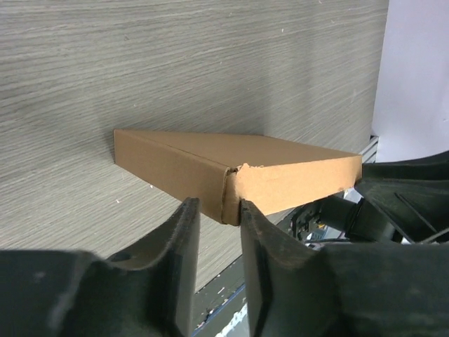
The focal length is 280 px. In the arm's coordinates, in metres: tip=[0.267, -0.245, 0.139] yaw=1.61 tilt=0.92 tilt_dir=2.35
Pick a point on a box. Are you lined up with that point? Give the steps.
Box: pixel (220, 168)
Going straight down, the gripper lands at: (215, 202)
Offset right in the picture ≈ 0.001 m
Offset up in the picture ≈ 0.020 m
Picture right, in the arm's axes = (cos(yaw), sin(yaw)) = (cos(1.61), sin(1.61)) = (-0.039, 0.999)
Picture up, in the arm's axes = (-sin(yaw), cos(yaw)) = (-0.999, -0.039)
Move = offset right × picture right + offset up × picture up = 0.001 × (-0.039, 0.999) + 0.020 × (-0.999, -0.039) = (-0.020, 0.000) m
Target = tip + move = (0.267, -0.245) + (-0.020, 0.000) = (0.247, -0.245) m
Length of the move = √((-0.020)² + 0.000²) = 0.02000 m
Lined up (within 0.02 m)? 0.02000 ≥ 0.02, so no
